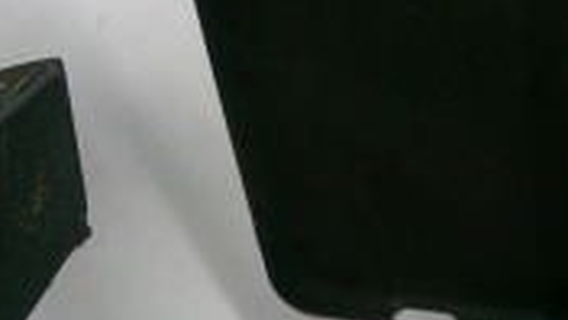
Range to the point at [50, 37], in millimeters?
Maybe 364 millimeters.
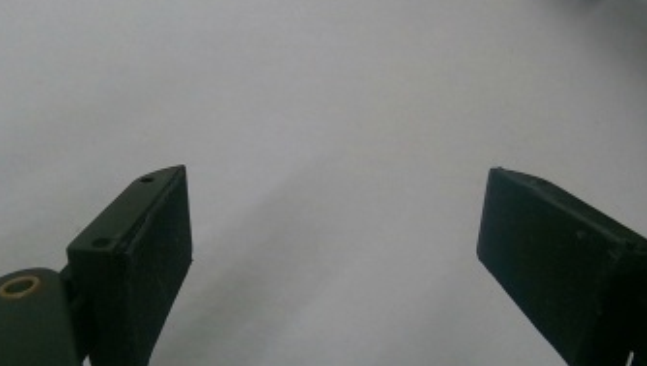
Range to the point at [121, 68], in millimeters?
Maybe 175 millimeters.
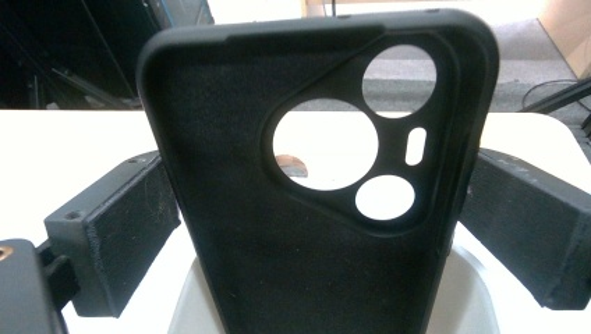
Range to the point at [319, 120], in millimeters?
Maybe 305 millimeters.
